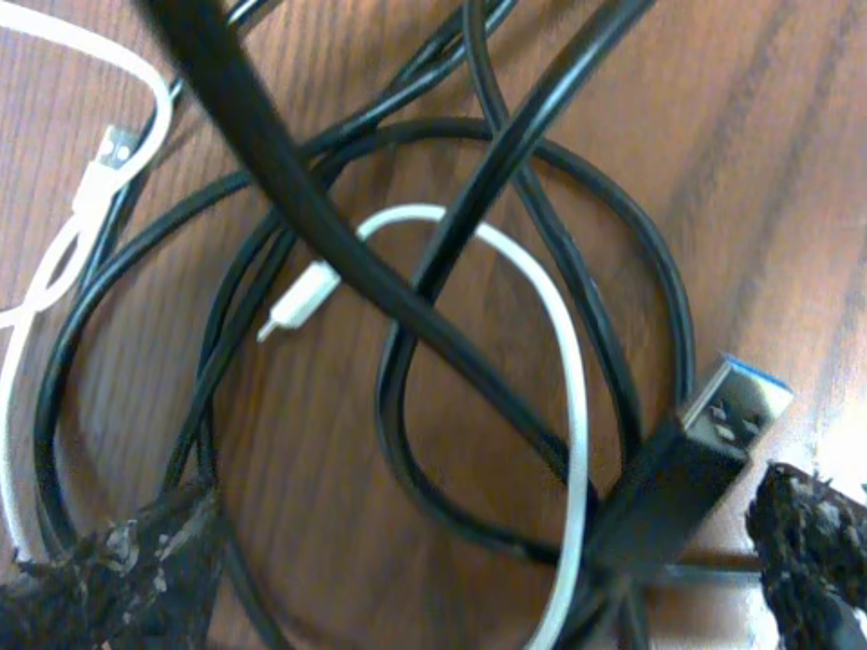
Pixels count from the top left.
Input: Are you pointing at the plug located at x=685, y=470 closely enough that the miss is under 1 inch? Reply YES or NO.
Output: NO
